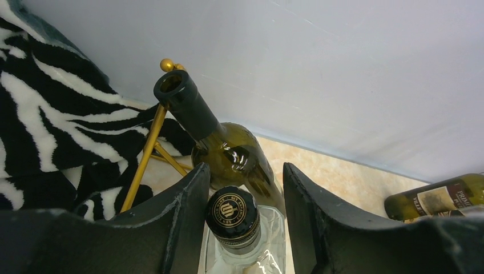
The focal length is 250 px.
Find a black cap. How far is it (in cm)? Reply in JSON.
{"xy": [232, 219], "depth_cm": 11.4}
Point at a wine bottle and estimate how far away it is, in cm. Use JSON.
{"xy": [452, 194], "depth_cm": 49.3}
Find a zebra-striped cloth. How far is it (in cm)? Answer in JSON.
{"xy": [73, 132], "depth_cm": 27.8}
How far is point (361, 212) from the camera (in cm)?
7.7
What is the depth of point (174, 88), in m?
0.188
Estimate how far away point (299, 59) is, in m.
0.368
